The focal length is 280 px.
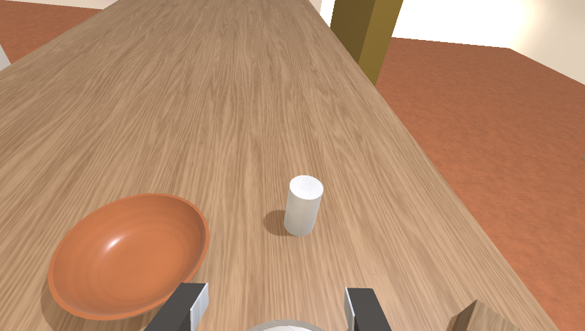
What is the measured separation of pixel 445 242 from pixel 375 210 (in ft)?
0.267

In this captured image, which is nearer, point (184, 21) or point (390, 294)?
point (390, 294)

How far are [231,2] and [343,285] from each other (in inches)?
45.32

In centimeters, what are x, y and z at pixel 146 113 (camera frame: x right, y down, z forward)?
(-22.9, -8.1, 43.4)

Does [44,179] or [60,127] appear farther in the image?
[60,127]

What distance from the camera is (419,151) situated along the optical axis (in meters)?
0.444

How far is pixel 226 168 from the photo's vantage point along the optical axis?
14.20 inches

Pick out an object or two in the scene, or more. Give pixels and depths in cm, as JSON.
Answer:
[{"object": "cylinder", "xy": [302, 205], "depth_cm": 26.2}, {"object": "bowl", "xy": [128, 257], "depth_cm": 25.1}]

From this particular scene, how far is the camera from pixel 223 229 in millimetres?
290

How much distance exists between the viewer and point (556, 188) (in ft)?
6.246

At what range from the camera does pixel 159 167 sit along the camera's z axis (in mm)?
347

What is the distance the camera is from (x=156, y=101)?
46.6 centimetres

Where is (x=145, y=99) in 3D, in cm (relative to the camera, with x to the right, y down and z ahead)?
(-24.9, -11.2, 46.7)

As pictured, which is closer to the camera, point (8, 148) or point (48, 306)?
point (48, 306)

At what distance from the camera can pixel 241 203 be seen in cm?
32.0

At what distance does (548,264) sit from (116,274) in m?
1.907

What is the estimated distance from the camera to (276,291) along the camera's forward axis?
0.812 feet

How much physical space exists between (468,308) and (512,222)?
5.850 feet
